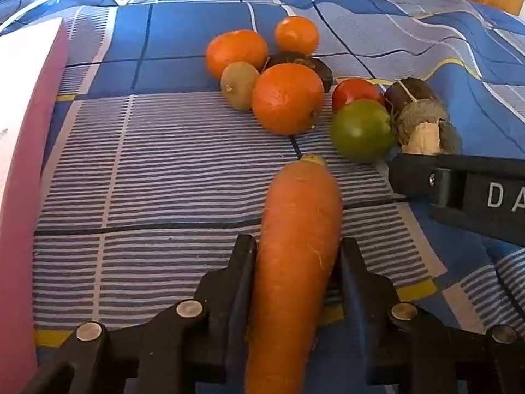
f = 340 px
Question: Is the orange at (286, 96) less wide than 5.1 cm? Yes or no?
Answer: Yes

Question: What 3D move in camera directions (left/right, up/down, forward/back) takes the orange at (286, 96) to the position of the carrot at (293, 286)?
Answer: Right: 0.4 cm / down: 7.0 cm / back: 7.0 cm

